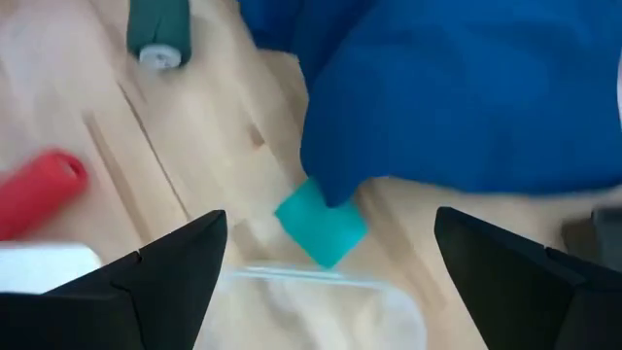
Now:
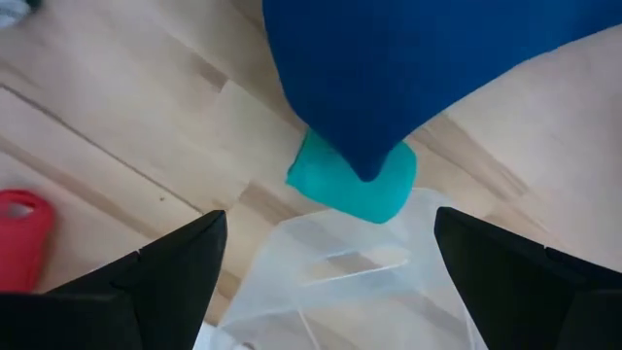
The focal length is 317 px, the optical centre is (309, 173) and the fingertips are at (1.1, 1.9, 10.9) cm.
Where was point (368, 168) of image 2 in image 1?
[336, 197]
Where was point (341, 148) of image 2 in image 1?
[321, 180]
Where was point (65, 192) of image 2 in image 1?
[104, 173]
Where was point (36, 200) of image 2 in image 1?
[81, 169]
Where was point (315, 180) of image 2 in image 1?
[295, 212]
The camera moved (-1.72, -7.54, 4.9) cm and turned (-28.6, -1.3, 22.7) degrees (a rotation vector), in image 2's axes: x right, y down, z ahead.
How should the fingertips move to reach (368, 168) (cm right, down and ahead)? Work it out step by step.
Match in image 1: (336, 197)
Lens distortion: small
Without the rotation = (336, 197) rotated by (28.6, 1.3, -22.7) degrees = (320, 19)
Shift in y = 19 - 168 = -149 px
Pixels from centre = 19 - 173 = -154 px
Depth = (focal length × move down - pixels from centre × move ahead) / shift = (317 × (-7.54) - (-154) × 4.9) / (-149) = (-2390.18 - (-754.6)) / (-149) = -1635.58 / (-149) = 11.0 cm
Right of the camera = (x - centre x) × depth / focal length = (368 - 309) × 11.0 / 317 = 2.0 cm
Down from the camera = (y - centre y) × depth / focal length = (168 - 173) × 11.0 / 317 = -0.2 cm
From the fingertips = (right, down, depth) - fingertips = (2.0, -0.2, 11.0) - (1.1, 1.9, 10.9) = (0.9, -2.1, 0.1) cm
Is that point where the fingertips would close? no
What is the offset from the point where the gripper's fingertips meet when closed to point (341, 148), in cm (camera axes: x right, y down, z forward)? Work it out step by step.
Match in image 1: (321, 180)
Lens distortion: small
Without the rotation = (321, 180) rotated by (28.6, 1.3, -22.7) degrees = (298, 6)
Shift in y = 6 - 148 = -142 px
Pixels from centre = 6 - 173 = -167 px
Depth = (focal length × move down - pixels from centre × move ahead) / shift = (317 × (-7.54) - (-167) × 4.9) / (-142) = (-2390.18 - (-818.3)) / (-142) = -1571.88 / (-142) = 11.1 cm
Right of the camera = (x - centre x) × depth / focal length = (341 - 309) × 11.1 / 317 = 1.1 cm
Down from the camera = (y - centre y) × depth / focal length = (148 - 173) × 11.1 / 317 = -0.9 cm
From the fingertips = (right, down, depth) - fingertips = (1.1, -0.9, 11.1) - (1.1, 1.9, 10.9) = (0.0, -2.8, 0.2) cm
Is that point where the fingertips would close? no
